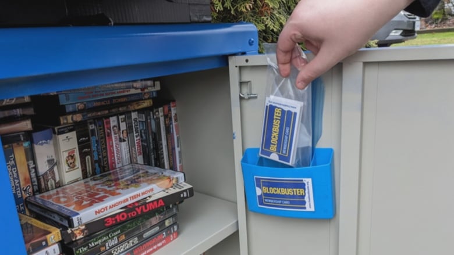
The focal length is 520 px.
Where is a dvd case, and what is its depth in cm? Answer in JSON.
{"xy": [103, 194], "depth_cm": 67.6}
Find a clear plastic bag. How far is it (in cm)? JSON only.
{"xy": [287, 114], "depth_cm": 64.4}
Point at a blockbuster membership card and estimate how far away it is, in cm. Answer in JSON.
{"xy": [280, 129], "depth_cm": 64.9}
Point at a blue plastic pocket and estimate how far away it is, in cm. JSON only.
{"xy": [290, 186], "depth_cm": 65.9}
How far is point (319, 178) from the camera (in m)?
0.644
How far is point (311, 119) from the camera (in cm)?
65.7
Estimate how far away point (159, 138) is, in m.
0.839
